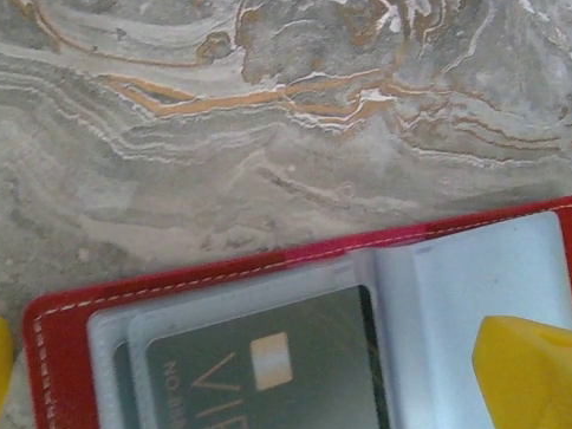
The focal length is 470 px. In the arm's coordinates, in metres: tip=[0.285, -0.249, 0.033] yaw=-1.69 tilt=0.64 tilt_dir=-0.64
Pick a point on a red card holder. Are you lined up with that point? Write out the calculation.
Red card holder: pixel (56, 318)
Going straight down, the gripper lands at: (233, 335)
Error right in the picture ≈ -0.036 m
Error up in the picture ≈ 0.005 m
Picture right, in the arm's axes = (cos(yaw), sin(yaw)) = (cos(-1.69), sin(-1.69)) = (-0.119, -0.993)
Picture up, in the arm's axes = (-sin(yaw), cos(yaw)) = (0.993, -0.119)
Move = error right × picture right + error up × picture up = -0.036 × (-0.119, -0.993) + 0.005 × (0.993, -0.119) = (0.009, 0.035) m
Goal = tip + move = (0.285, -0.249) + (0.009, 0.035) = (0.294, -0.214) m
Length of the move = √(0.009² + 0.035²) = 0.036 m
Lined up (within 0.02 m)? 0.036 ≥ 0.02, so no
